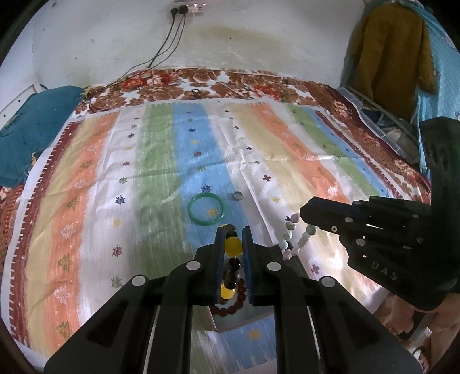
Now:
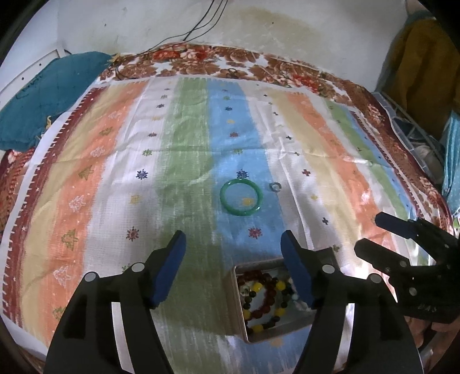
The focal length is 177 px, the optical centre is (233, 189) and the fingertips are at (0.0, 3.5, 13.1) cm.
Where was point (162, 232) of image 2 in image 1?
[141, 247]
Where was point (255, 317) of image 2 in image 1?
[230, 312]
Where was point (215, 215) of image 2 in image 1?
[184, 227]
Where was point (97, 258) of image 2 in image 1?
[91, 276]
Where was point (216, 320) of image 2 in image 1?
[195, 318]
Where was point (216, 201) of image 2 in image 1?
[185, 216]
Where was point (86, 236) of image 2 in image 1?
[79, 258]
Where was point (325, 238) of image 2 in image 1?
[289, 235]
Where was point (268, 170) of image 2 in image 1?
[230, 182]
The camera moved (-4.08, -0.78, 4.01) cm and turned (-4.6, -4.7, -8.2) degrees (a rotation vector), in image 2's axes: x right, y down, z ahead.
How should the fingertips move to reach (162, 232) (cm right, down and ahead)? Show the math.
Same point in image 1: (141, 247)
Lens distortion: too large to triangulate
Depth by eye ~ 23.8 cm
Right of the camera ~ -10.3 cm
Down from the camera ~ 6.2 cm
From the fingertips = (right, down, depth) - fingertips = (-10.3, 6.2, 23.8) - (0.0, 3.5, 13.1) = (-10.3, 2.7, 10.7) cm
Between the fingers? no
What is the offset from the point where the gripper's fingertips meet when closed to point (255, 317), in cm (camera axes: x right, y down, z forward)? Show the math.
Same point in image 1: (230, 312)
Lens distortion: too large to triangulate
Depth by eye ~ 19.1 cm
Right of the camera ~ 3.0 cm
Down from the camera ~ 17.1 cm
From the fingertips = (right, down, depth) - fingertips = (3.0, 17.1, 19.1) - (0.0, 3.5, 13.1) = (3.0, 13.6, 6.0) cm
Between the fingers? no
